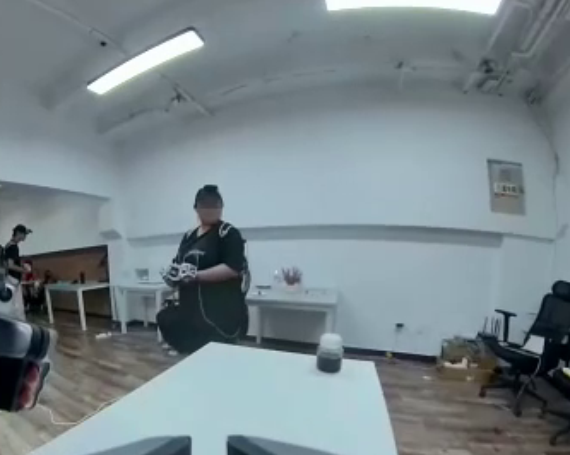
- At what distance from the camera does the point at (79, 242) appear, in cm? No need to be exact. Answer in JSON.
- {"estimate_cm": 394}
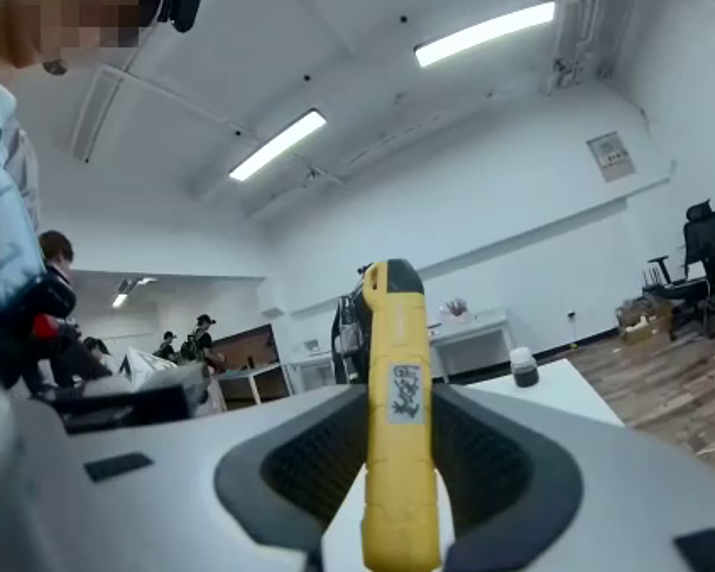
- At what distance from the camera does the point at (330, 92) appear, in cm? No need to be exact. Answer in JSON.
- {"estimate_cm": 218}
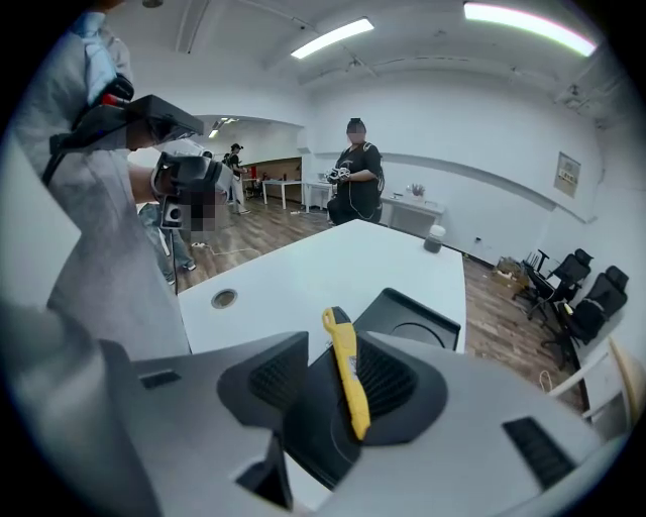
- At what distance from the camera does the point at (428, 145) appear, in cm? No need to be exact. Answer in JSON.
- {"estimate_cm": 191}
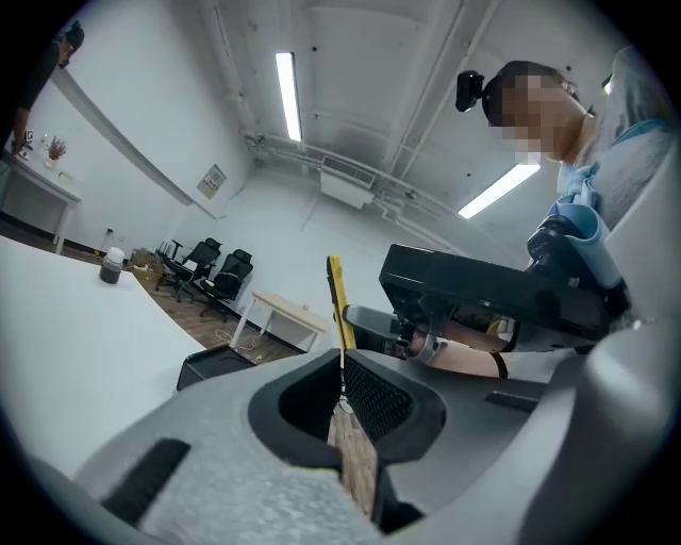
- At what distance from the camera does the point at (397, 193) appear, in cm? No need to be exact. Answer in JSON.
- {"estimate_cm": 271}
